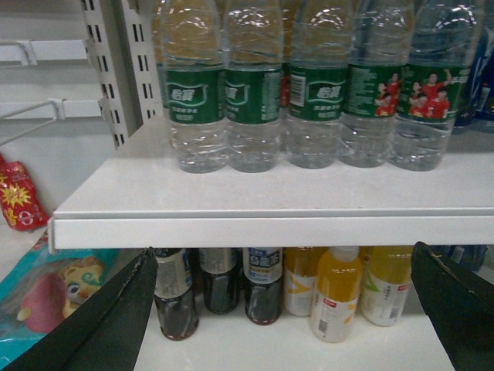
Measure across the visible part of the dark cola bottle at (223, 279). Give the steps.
Actual span ≈ 6.1 cm
Edge pixels: (202, 282), (239, 278)
Apparent span = sqrt((239 - 202)^2 + (282 - 278)^2) = 37 px
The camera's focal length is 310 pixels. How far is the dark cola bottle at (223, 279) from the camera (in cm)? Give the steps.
Distance from the camera = focal length * actual span / apparent span = 310 * 6.1 / 37 = 51.1 cm
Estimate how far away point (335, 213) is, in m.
0.294
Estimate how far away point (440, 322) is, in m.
0.088
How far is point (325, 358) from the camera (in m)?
0.471
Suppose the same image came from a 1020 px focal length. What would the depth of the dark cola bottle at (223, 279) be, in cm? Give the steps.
Distance from the camera = focal length * actual span / apparent span = 1020 * 6.1 / 37 = 168.2 cm
